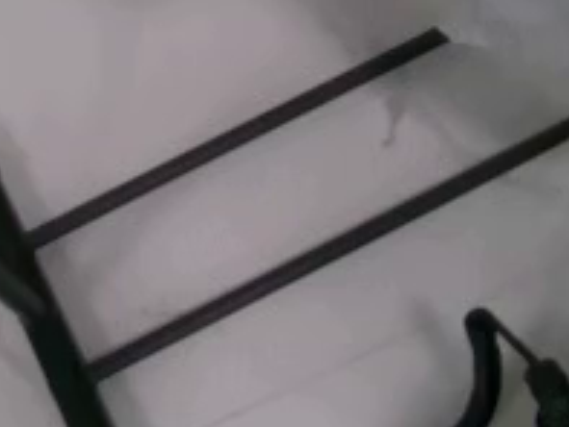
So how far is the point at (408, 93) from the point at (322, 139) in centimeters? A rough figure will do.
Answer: 10 cm
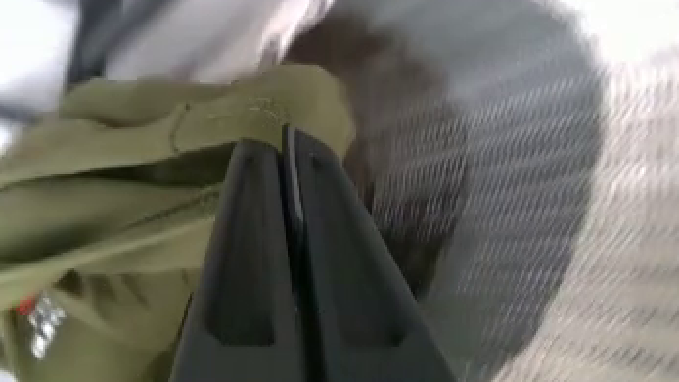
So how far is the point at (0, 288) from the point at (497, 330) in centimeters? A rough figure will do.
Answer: 40 cm
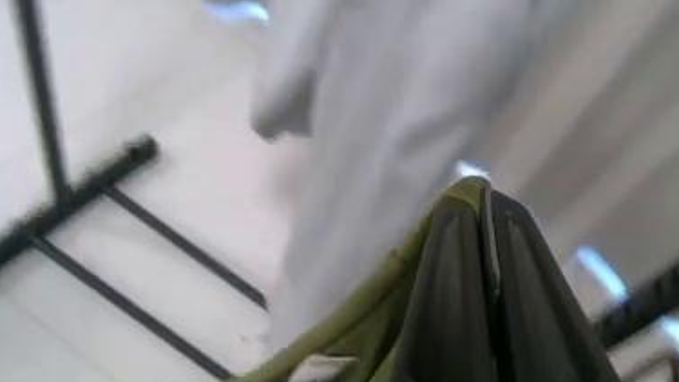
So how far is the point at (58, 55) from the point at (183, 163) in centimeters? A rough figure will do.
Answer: 34 cm
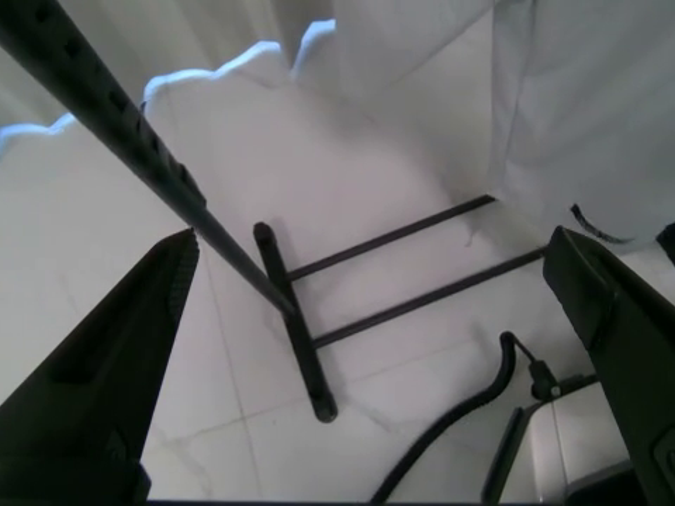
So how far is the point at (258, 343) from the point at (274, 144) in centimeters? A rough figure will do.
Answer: 44 cm
